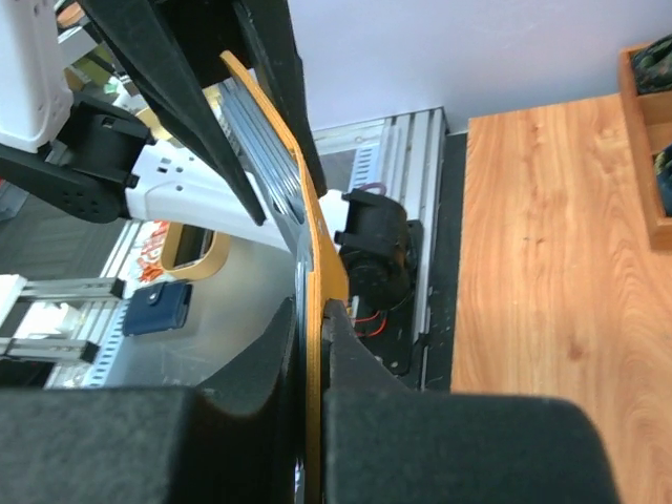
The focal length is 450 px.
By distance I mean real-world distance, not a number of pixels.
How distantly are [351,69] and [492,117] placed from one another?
0.213m

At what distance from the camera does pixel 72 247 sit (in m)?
2.433

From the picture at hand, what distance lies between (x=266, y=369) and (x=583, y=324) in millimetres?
436

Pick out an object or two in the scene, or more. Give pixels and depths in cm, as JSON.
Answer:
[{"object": "yellow cover", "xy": [314, 315], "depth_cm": 11.6}]

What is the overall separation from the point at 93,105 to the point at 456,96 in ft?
1.576

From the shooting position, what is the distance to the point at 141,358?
64.8 cm

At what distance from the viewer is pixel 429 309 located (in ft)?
1.721

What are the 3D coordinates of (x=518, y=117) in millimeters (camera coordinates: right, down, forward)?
(249, -184, 614)

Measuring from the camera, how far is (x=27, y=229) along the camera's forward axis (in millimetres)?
2771

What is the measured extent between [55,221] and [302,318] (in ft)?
10.054

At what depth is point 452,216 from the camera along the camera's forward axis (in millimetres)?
581

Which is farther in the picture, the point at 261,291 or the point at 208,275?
the point at 208,275

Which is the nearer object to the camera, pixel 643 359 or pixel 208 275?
pixel 643 359

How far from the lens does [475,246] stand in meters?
0.532

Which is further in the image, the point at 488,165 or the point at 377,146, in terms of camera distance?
the point at 377,146

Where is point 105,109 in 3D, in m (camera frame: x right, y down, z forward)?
(-0.204, -0.126, 0.397)

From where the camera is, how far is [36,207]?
2.895 meters

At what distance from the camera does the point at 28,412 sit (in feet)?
0.107
